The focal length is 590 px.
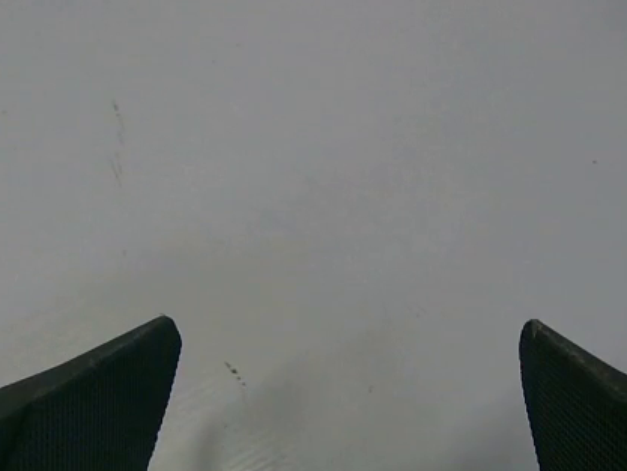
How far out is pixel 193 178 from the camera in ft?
0.840

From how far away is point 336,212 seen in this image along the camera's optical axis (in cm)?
25.2

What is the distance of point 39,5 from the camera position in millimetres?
299

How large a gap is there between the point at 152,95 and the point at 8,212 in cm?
7.9

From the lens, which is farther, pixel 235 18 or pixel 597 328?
pixel 235 18

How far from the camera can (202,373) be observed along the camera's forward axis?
215mm

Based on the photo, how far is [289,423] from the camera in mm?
208

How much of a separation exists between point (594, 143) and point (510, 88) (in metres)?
0.050

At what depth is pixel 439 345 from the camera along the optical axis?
22.6 cm

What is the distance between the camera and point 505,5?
32.6cm

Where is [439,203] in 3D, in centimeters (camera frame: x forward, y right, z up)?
(25.8, 5.6, 1.4)

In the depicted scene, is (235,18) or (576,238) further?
(235,18)

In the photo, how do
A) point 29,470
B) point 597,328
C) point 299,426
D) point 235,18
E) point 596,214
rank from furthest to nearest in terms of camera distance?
1. point 235,18
2. point 596,214
3. point 597,328
4. point 299,426
5. point 29,470

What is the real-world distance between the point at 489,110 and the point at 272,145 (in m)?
0.108

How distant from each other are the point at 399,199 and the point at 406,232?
0.055 ft

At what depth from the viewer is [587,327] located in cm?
23.3

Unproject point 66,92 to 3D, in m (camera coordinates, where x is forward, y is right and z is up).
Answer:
(0.274, -0.108, 0.063)

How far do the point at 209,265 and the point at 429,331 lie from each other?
0.296ft

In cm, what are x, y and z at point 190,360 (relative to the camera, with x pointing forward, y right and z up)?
(21.7, -4.4, -4.6)

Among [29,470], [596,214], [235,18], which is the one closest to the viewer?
[29,470]

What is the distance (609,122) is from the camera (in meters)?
0.289

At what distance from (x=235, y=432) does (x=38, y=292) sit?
0.297 feet

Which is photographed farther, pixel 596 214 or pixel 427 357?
pixel 596 214
